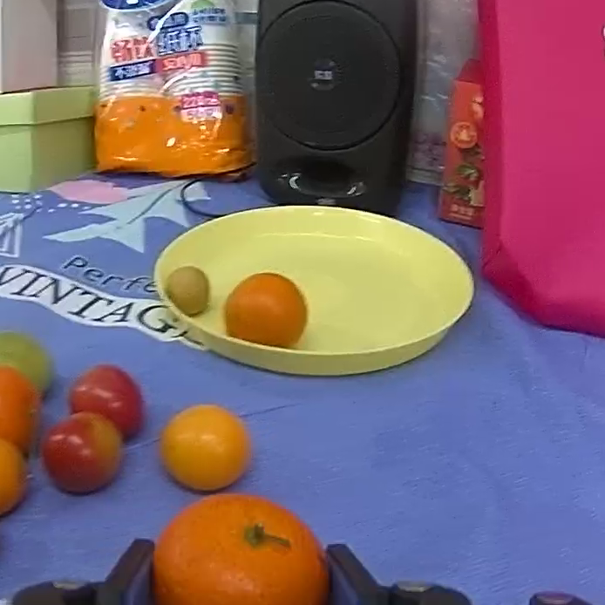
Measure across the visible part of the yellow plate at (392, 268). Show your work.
Physical size ≈ 18.1 cm
Opposite edges: (154, 283), (472, 298)
Size in pixels = sqrt((472 - 154)^2 + (298 - 283)^2) = 318 px
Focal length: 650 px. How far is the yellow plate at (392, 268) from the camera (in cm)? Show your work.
Distance = focal length * physical size / size in pixels = 650 * 18.1 / 318 = 37.0 cm
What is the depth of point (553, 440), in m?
0.27
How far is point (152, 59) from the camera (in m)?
0.53
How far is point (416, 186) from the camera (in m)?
0.55
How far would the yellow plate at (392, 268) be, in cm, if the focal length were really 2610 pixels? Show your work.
Distance = focal length * physical size / size in pixels = 2610 * 18.1 / 318 = 148.6 cm
